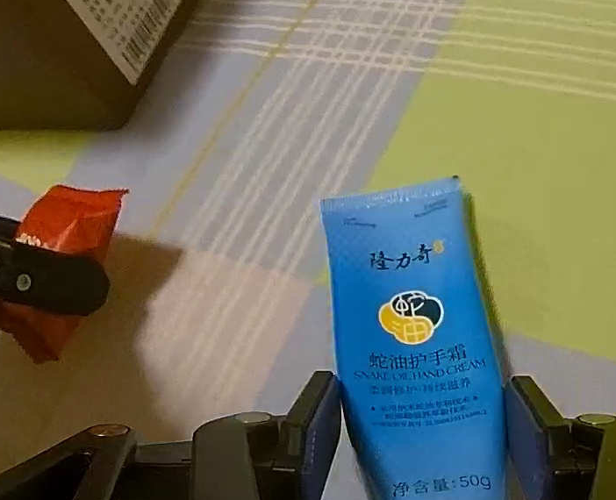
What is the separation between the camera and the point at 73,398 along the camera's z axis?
0.753ft

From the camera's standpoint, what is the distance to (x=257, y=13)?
0.312 m

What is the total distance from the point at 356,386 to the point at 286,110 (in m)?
0.149

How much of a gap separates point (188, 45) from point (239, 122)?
74 mm

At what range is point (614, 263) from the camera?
0.602 ft

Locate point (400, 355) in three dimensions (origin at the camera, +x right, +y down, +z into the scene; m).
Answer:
(0.021, 0.025, 0.152)

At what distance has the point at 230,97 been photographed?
28.4 centimetres

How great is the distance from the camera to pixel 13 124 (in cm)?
32.7

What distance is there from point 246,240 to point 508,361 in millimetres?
104

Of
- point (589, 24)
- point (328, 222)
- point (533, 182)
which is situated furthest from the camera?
point (589, 24)

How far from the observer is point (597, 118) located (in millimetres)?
213

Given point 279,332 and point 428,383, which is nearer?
point 428,383

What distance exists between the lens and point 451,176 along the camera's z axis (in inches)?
8.72

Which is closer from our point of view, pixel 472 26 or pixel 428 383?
pixel 428 383

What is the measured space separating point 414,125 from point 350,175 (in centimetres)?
3.1

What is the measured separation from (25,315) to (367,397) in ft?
0.401

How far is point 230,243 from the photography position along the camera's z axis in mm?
240

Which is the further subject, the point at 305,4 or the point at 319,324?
the point at 305,4

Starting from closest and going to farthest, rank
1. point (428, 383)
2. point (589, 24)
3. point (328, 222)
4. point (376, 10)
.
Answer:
1. point (428, 383)
2. point (328, 222)
3. point (589, 24)
4. point (376, 10)

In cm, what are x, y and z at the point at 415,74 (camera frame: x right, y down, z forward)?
(4.2, -7.0, 25.4)

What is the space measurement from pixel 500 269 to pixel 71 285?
0.137 metres

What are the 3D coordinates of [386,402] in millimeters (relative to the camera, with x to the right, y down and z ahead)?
(17, 34, 145)

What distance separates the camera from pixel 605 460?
80mm
